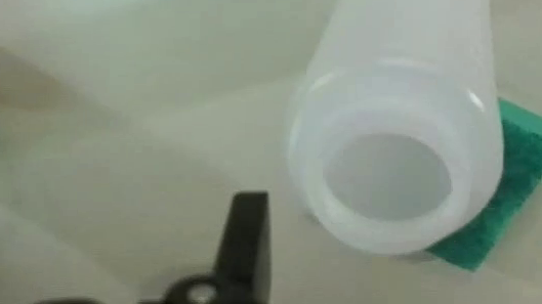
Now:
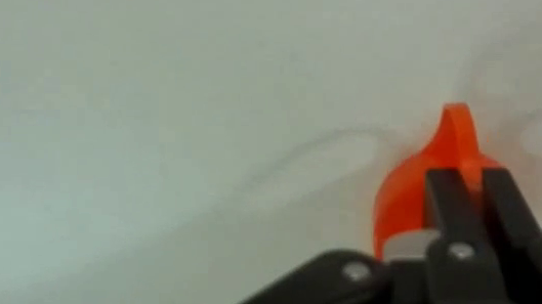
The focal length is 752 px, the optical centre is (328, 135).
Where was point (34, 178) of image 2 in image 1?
out of view
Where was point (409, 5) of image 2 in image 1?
out of view
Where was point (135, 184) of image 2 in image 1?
out of view
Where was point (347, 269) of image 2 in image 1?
on the gripper
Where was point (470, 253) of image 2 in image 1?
on the gripper
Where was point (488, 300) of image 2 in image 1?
on the gripper
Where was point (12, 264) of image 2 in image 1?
out of view
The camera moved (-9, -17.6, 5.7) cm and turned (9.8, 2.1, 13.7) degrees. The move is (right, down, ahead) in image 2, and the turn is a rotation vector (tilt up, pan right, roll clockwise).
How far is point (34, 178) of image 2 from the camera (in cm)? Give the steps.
In image 1: out of view, so can't triangulate
Depth by eye ≈ 21.5 cm
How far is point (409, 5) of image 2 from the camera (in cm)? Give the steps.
In image 1: out of view, so can't triangulate
Depth by eye ≈ 19.5 cm
